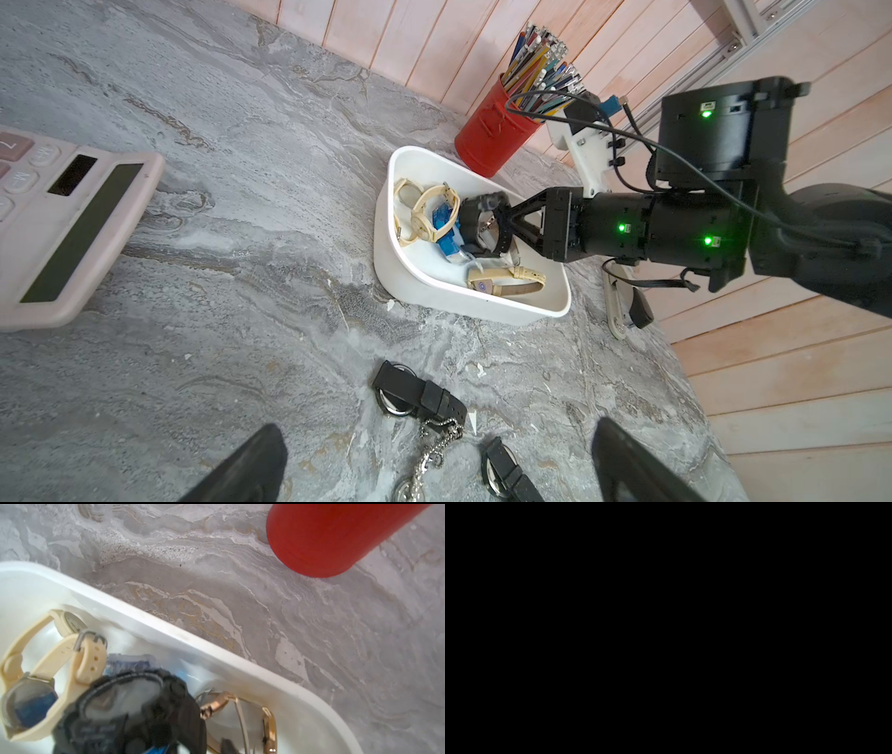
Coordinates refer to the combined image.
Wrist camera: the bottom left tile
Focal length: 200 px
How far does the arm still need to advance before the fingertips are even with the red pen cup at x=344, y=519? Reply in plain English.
The fingertips would draw even with the red pen cup at x=344, y=519 after a forward move of 8.3 cm.
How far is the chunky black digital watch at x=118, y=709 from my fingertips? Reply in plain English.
Distance from the claw tips to the chunky black digital watch at x=118, y=709 is estimated at 4.3 cm.
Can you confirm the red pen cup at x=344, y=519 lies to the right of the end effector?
yes
